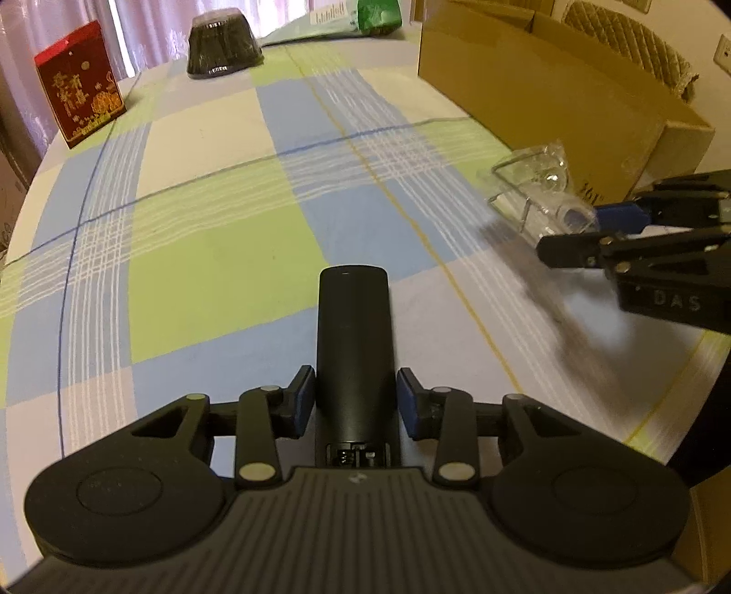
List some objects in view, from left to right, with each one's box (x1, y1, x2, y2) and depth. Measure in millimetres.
1. green plastic bag: [259, 0, 402, 47]; 473 mm
2. brown cardboard box: [418, 0, 714, 204]; 238 mm

